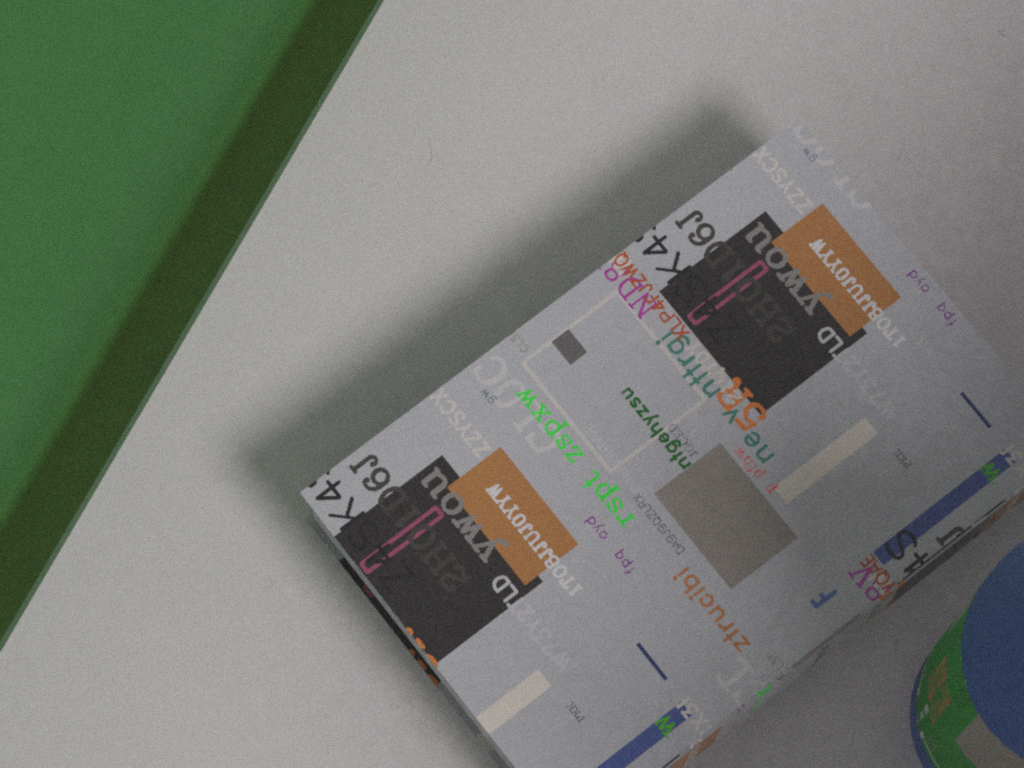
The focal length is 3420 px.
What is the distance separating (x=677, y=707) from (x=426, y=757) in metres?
0.075

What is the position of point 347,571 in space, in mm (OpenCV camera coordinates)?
(-45, 52, 941)

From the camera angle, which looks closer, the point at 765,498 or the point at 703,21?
the point at 765,498

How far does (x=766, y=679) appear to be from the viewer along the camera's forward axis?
2.959ft

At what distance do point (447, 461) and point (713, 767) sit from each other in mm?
111

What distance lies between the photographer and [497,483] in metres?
0.914

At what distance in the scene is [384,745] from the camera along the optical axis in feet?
3.053

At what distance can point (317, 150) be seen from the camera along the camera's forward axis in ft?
3.190

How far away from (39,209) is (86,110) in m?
0.027

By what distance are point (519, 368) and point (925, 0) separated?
17.1cm

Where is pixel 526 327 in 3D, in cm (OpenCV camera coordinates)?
(0.4, -1.5, 92.5)

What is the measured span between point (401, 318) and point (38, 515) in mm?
132

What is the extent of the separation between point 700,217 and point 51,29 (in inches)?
8.62

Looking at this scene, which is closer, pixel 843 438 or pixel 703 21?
pixel 843 438

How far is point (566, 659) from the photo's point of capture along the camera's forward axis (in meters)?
0.902

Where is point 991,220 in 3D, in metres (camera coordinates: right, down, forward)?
(0.136, -0.046, 0.970)

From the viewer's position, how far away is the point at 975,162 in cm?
97.4

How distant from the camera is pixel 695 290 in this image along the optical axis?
92.8 cm

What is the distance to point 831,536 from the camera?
912mm

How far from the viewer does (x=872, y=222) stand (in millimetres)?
934
